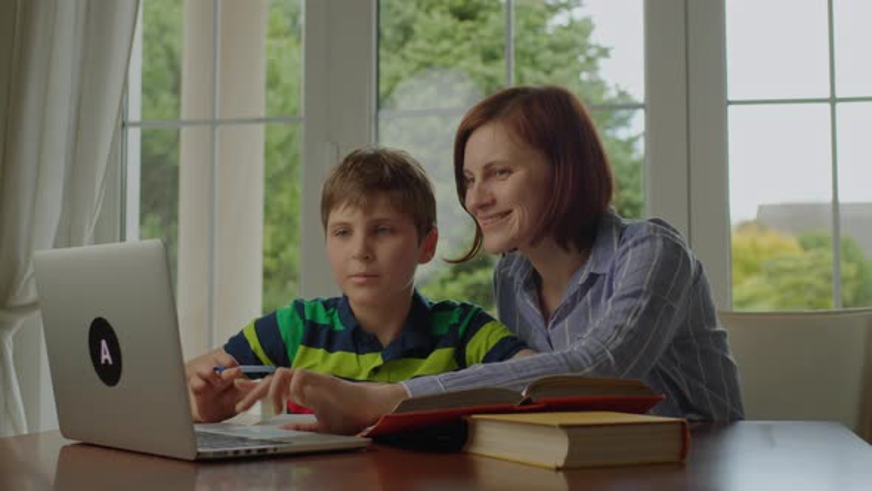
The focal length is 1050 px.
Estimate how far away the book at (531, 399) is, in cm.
116.5
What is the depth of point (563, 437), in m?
1.021
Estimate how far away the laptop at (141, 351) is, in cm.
114.3
